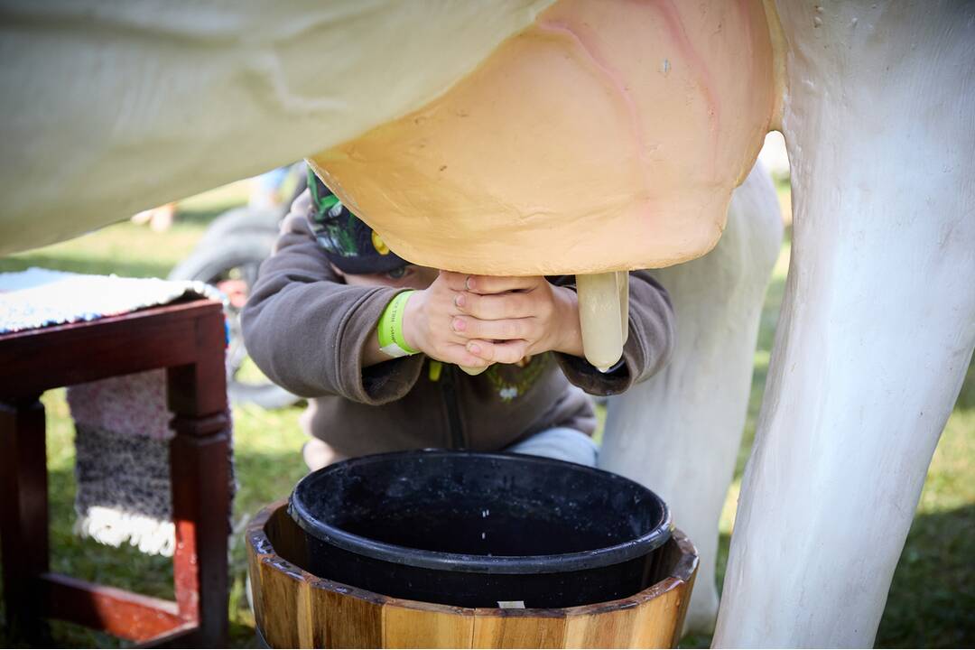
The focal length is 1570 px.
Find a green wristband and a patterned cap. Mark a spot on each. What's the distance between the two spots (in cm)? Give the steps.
Green wristband: at (394, 328), depth ≈ 137.5 cm
Patterned cap: at (346, 235), depth ≈ 156.4 cm
Offset in the image plane ≈ 10.9 cm
Depth offset = 156.4 − 137.5 = 18.9 cm
Straight-line distance = √(offset in the image plane² + depth offset²) = √(10.9² + 18.9²) = 21.8 cm
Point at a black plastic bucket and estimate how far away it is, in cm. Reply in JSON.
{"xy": [478, 529], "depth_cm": 144.9}
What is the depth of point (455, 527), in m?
1.447
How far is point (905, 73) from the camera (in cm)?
110.0
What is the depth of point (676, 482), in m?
1.641
